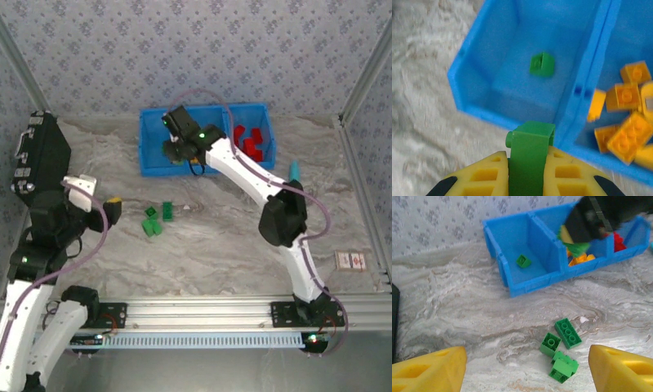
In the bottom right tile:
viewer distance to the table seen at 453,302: 42.9 cm
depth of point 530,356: 34.3 cm
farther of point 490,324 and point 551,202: point 551,202
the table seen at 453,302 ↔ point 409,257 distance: 27.2 cm
